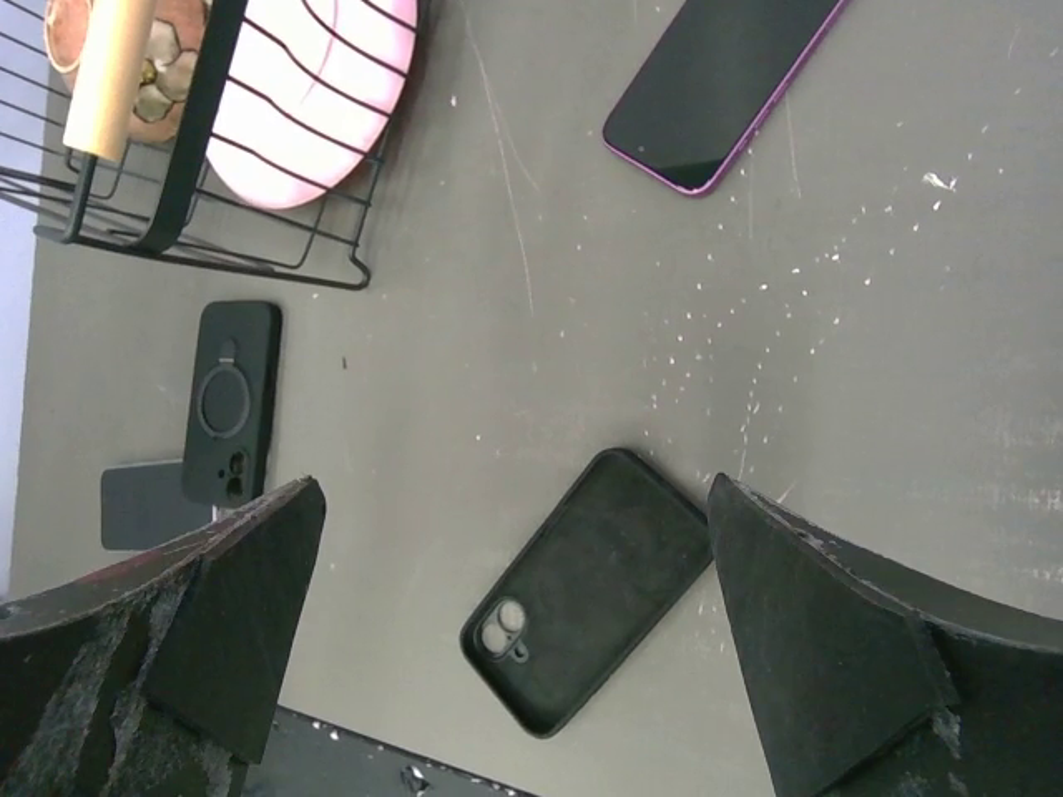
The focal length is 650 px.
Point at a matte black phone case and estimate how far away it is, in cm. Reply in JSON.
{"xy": [622, 547], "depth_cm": 33.1}
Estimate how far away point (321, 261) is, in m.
0.454
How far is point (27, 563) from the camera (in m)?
0.621
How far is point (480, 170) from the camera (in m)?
0.393
